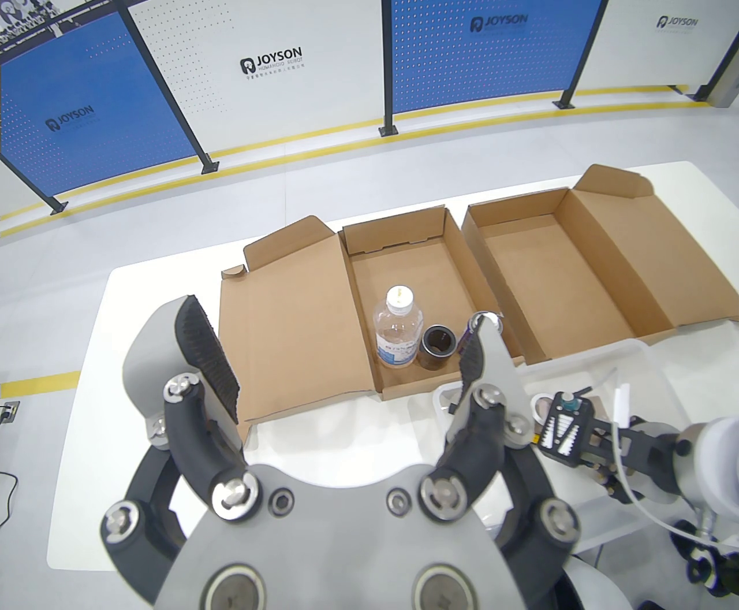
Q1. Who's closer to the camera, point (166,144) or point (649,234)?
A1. point (649,234)

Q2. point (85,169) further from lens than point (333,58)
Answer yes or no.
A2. Yes

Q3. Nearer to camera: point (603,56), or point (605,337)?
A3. point (605,337)

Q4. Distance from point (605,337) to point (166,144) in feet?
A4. 9.2

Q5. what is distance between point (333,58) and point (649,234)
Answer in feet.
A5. 6.8

